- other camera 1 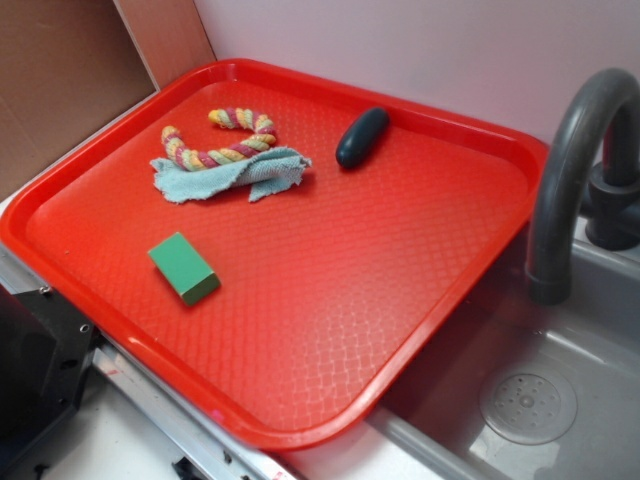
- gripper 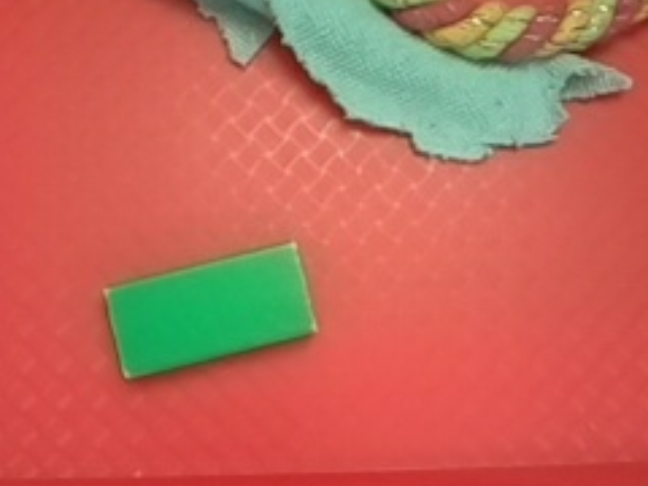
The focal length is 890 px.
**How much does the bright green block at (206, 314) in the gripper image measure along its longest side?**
0.061 m.

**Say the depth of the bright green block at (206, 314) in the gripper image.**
0.267 m.

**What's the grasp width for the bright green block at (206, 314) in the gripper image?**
0.028 m.

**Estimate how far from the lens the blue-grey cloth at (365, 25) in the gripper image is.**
0.263 m.

